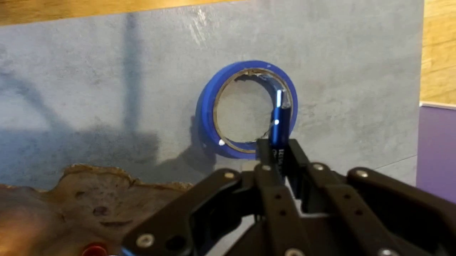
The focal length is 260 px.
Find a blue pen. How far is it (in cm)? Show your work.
Location: (280, 115)
Opposite edges: (269, 131), (289, 134)
Size in the image = √((289 − 269)² + (134 − 131)²) = 20 px
Real size ≈ 1.2 cm
Distance = focal length × real size ÷ size in the image = 260 × 1.2 ÷ 20 = 15.6 cm
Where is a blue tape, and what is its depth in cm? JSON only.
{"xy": [257, 70], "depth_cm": 24.6}
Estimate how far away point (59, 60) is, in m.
0.212
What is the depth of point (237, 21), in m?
0.250
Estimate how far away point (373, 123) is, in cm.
33.3
